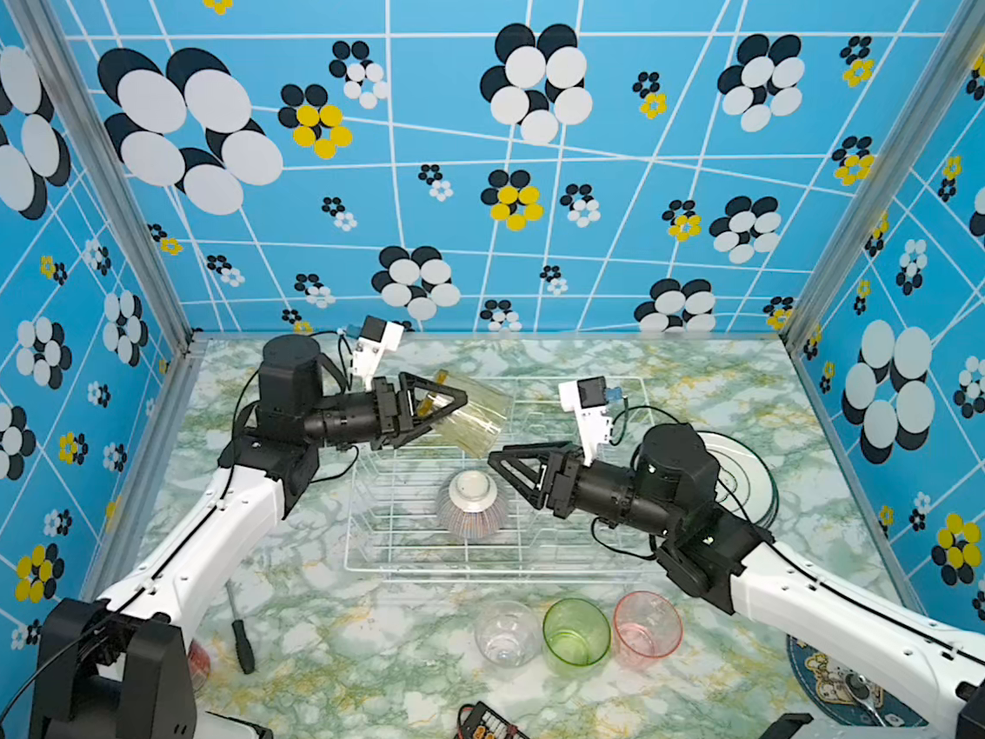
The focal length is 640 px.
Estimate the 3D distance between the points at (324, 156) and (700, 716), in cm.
94.3
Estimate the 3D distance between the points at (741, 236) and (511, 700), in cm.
83.2
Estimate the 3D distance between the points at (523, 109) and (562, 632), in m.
0.742
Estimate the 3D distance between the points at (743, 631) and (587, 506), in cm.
38.8
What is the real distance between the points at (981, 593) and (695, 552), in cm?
53.3
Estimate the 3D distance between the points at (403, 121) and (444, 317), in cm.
38.8
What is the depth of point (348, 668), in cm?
84.5
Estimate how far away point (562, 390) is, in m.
0.675
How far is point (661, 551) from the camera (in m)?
0.617
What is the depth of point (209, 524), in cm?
52.7
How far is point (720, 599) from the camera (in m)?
0.586
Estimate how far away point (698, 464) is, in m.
0.575
